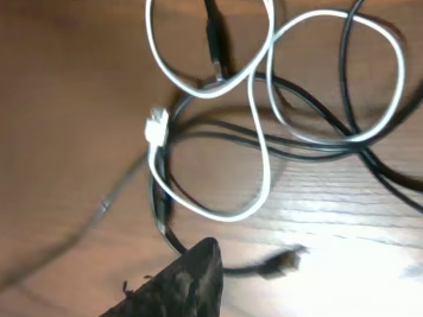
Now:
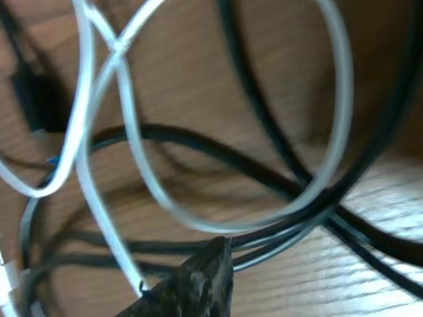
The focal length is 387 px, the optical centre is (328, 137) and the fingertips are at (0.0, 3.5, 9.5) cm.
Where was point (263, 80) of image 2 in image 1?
[349, 75]
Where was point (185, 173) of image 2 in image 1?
[289, 109]
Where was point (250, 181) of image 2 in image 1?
[325, 122]
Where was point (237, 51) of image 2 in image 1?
[342, 57]
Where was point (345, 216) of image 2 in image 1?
[369, 152]
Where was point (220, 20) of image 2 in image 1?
[337, 38]
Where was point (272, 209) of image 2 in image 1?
[333, 138]
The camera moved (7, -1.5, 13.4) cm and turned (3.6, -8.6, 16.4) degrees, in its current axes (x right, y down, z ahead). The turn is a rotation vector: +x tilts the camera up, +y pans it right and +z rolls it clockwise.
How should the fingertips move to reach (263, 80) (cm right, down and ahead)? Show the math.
In image 1: (349, 75)
Lens distortion: small
With the camera's turn undone = (349, 75) rotated by (-3.6, 8.6, -16.4) degrees = (392, 87)
Shift in x = 392 - 263 = 129 px
Pixels from centre = 392 - 328 = 64 px
Depth = (focal length * move right - pixels from centre * move ahead) / shift = (387 * 7 - 64 * 13.4) / 129 = (2709 - 857.6) / 129 = 1851.4 / 129 = 14.4 cm
Right of the camera = (x - centre x) * depth / focal length = (263 - 328) * 14.4 / 387 = -2.4 cm
Down from the camera = (y - centre y) * depth / focal length = (80 - 137) * 14.4 / 387 = -2.1 cm
From the fingertips = (right, down, depth) - fingertips = (-2.4, -2.1, 14.4) - (0.0, 3.5, 9.5) = (-2.4, -5.6, 4.9) cm
Between the fingers? no
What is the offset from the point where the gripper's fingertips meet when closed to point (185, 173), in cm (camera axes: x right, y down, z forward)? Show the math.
In image 1: (289, 109)
Lens distortion: small
With the camera's turn undone = (289, 109) rotated by (-3.6, 8.6, -16.4) degrees = (344, 137)
Shift in x = 344 - 185 = 159 px
Pixels from centre = 344 - 328 = 16 px
Depth = (focal length * move right - pixels from centre * move ahead) / shift = (387 * 7 - 16 * 13.4) / 159 = (2709 - 214.4) / 159 = 2494.6 / 159 = 15.7 cm
Right of the camera = (x - centre x) * depth / focal length = (185 - 328) * 15.7 / 387 = -5.8 cm
Down from the camera = (y - centre y) * depth / focal length = (173 - 137) * 15.7 / 387 = 1.5 cm
From the fingertips = (right, down, depth) - fingertips = (-5.8, 1.5, 15.7) - (0.0, 3.5, 9.5) = (-5.8, -2.0, 6.2) cm
Between the fingers? no
